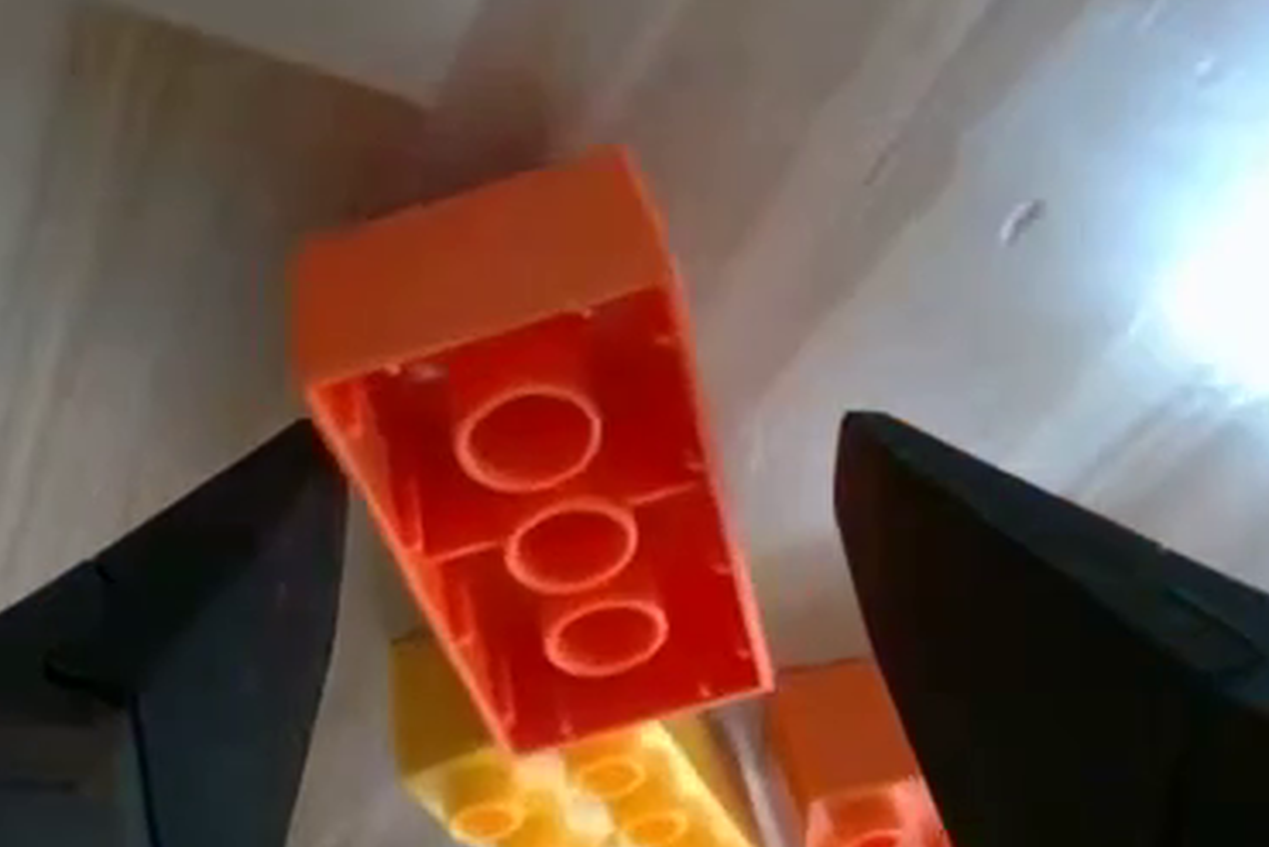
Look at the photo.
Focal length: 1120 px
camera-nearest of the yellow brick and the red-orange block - the red-orange block
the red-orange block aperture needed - 3.0 cm
